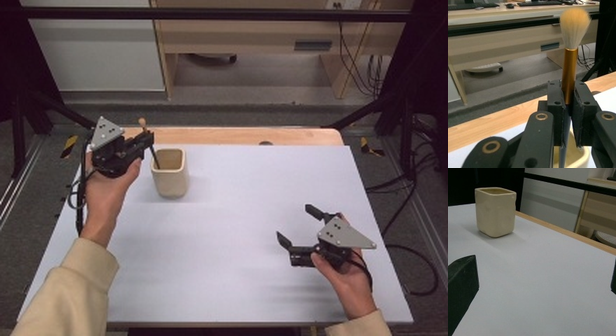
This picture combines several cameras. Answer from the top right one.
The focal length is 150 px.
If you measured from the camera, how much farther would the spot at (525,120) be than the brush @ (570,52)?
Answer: 33 centimeters
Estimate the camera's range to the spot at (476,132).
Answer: 40 centimeters
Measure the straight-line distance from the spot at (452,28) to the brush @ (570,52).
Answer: 95 centimeters
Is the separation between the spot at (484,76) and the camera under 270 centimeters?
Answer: yes
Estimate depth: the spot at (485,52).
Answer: 133 centimeters
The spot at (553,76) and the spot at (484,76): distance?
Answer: 81 centimeters
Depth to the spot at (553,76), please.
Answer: 175 centimeters
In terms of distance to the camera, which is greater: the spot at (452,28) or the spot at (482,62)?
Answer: the spot at (482,62)
